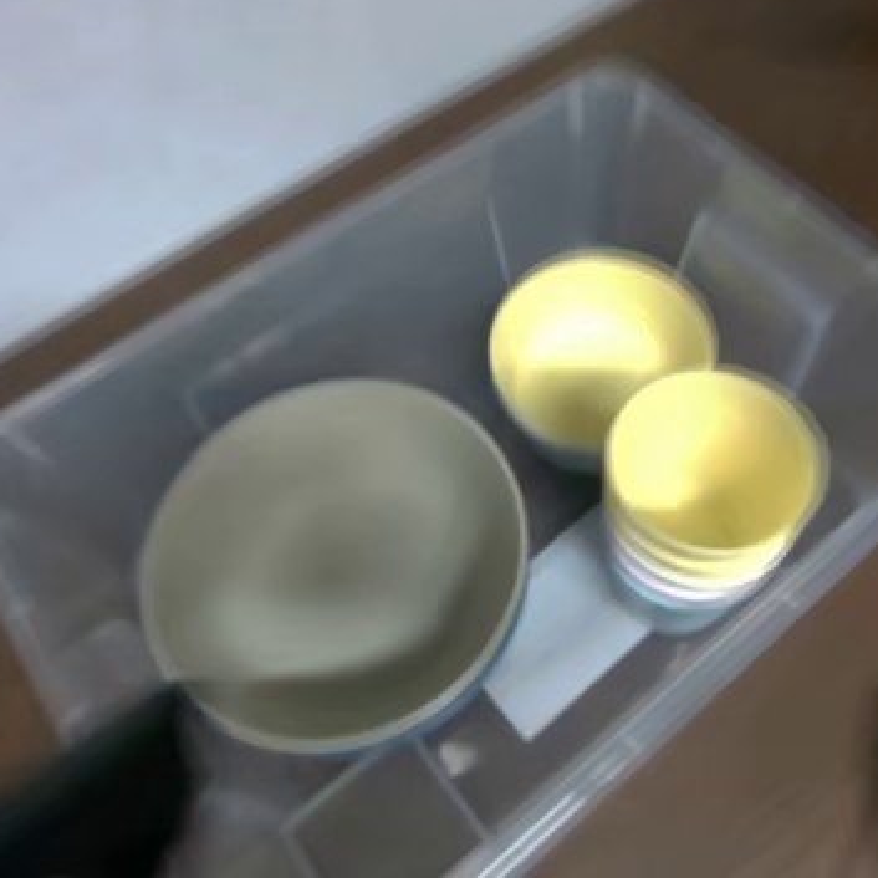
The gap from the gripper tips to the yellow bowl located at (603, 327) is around 39cm.
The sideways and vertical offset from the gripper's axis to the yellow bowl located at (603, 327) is 5cm right and 8cm down.
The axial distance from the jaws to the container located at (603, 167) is 43cm.
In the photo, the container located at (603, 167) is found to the right of the gripper.
